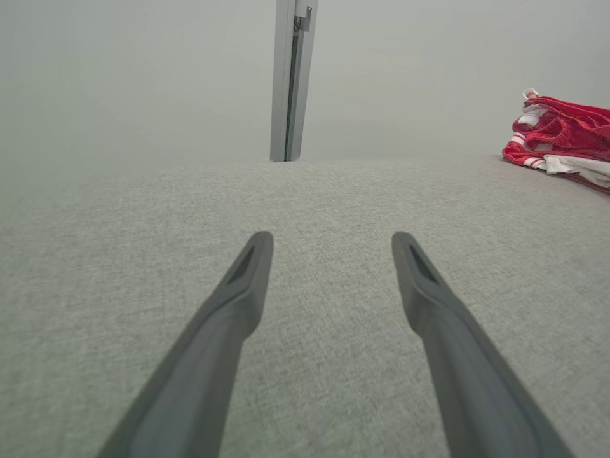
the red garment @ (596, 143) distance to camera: 12.6 in
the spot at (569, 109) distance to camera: 13.3 in
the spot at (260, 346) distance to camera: 5.0 in
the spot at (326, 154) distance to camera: 25.9 in
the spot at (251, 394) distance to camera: 4.4 in
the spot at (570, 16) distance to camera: 25.3 in
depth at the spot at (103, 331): 5.1 in
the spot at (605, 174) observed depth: 11.9 in
